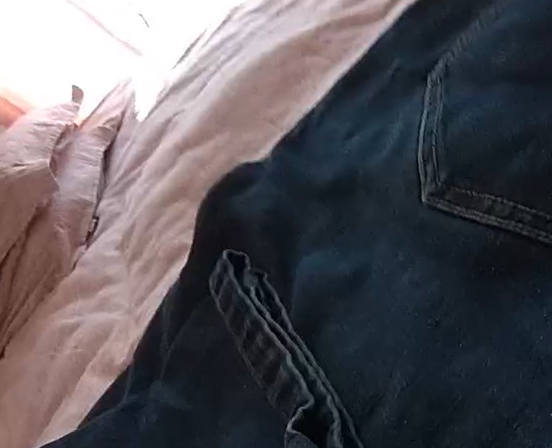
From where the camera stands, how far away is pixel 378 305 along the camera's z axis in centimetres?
20.2

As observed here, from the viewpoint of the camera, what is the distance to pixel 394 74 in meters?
0.26

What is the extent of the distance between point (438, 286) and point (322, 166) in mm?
104

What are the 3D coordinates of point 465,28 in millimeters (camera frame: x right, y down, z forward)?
(77, -84, 236)

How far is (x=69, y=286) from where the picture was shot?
65.5 cm

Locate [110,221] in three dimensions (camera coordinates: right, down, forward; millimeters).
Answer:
(-203, -7, 730)

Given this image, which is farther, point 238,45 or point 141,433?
point 238,45

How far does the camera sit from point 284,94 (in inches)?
19.56

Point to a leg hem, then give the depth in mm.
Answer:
(286, 367), 214 mm

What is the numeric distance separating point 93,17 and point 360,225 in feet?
5.54

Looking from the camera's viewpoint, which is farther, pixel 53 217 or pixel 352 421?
pixel 53 217

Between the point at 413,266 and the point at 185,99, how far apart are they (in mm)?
595

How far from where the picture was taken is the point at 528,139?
180 mm

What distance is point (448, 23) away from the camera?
247 mm

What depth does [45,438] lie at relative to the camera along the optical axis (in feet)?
1.57

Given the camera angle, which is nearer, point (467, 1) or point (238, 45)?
point (467, 1)

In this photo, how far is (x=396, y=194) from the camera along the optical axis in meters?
0.22

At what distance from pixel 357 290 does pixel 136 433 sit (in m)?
0.12
